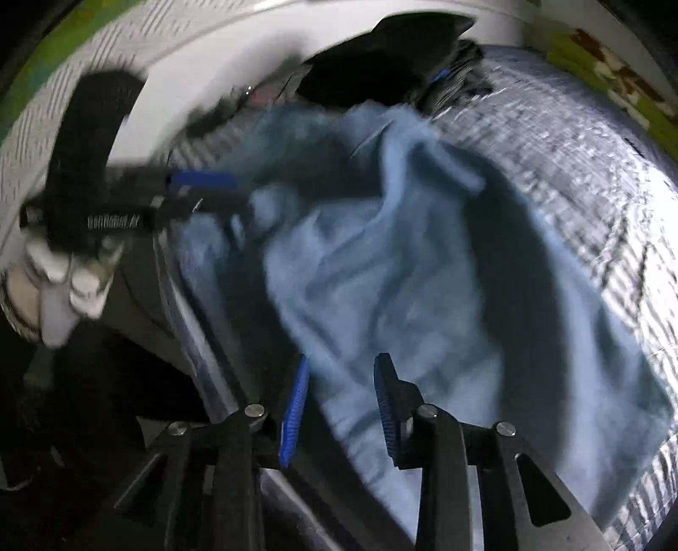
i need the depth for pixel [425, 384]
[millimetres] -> 155 millimetres
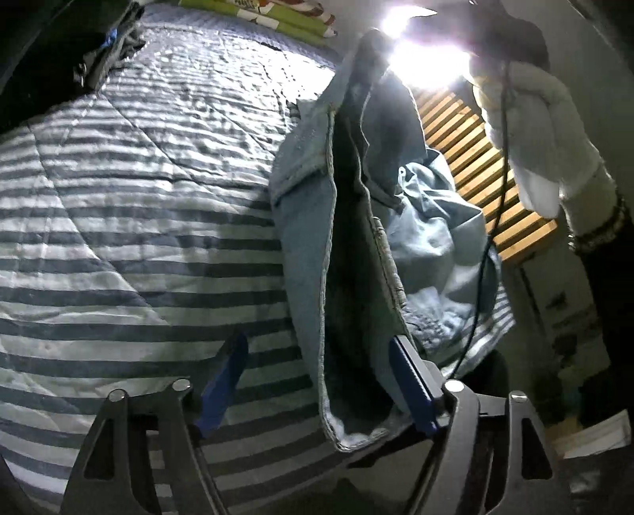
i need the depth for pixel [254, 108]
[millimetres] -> 334 millimetres
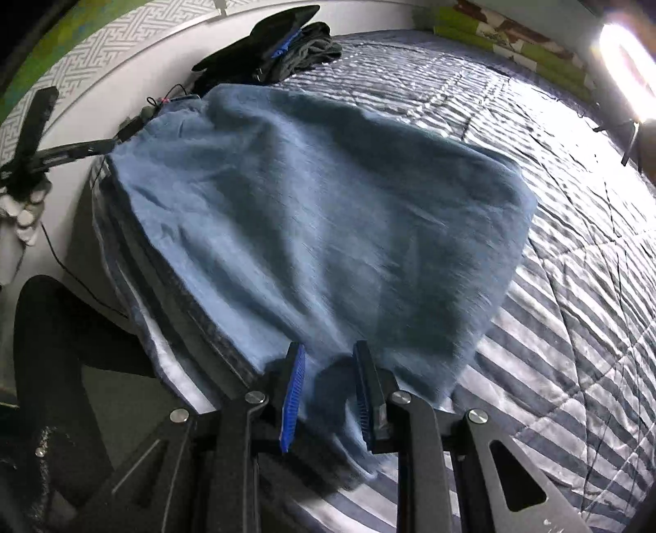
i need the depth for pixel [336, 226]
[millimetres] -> 150 millimetres
